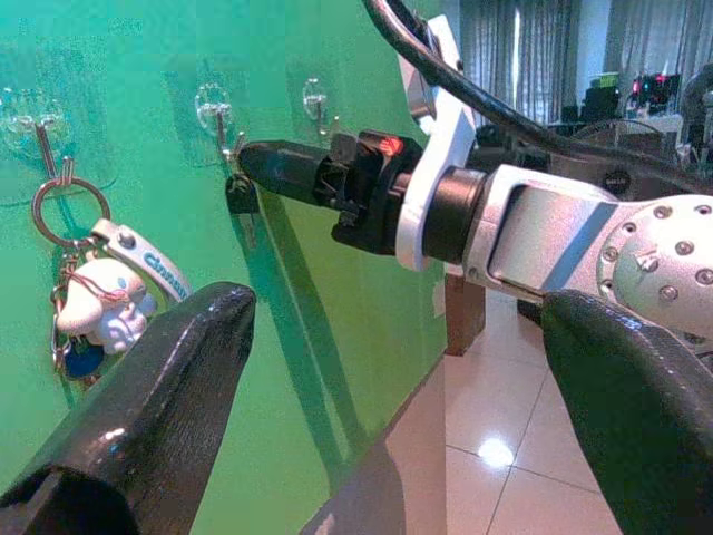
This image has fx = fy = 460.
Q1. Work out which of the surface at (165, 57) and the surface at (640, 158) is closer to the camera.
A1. the surface at (640, 158)

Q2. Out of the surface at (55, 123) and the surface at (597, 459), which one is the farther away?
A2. the surface at (55, 123)

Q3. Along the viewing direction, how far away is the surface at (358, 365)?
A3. 39.0 cm

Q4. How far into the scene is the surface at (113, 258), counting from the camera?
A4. 17.9 cm

